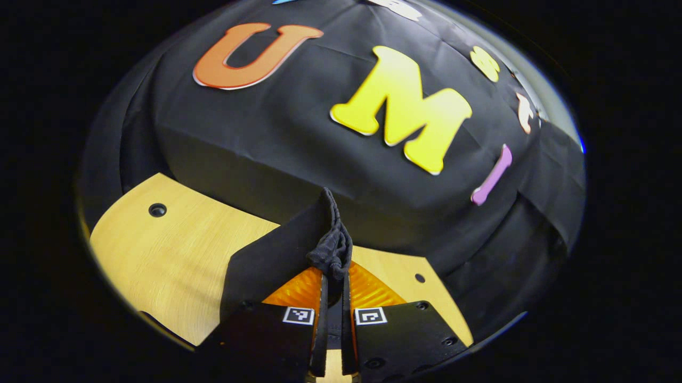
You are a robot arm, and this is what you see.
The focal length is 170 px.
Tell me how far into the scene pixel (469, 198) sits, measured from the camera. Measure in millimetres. About 513 mm from the camera.
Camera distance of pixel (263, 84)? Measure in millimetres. 272 mm or so.
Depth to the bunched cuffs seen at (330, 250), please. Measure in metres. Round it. I'd estimate 0.12 m.
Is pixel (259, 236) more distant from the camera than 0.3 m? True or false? true
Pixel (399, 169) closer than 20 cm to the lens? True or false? false
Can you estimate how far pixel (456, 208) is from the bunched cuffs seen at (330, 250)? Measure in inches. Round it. Straight line: 24 in.
